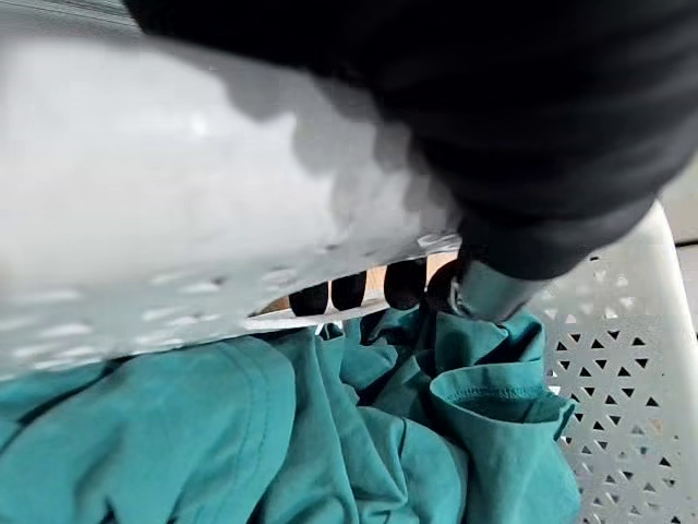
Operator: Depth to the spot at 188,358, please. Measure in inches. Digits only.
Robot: 4.4
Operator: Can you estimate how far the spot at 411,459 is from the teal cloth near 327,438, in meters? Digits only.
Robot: 0.043
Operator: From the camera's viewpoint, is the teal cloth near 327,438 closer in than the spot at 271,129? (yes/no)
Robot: No
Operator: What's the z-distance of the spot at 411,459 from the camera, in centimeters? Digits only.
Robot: 14.2
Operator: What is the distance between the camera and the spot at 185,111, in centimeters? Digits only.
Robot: 4.2
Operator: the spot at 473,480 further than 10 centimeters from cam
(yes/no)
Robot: Yes
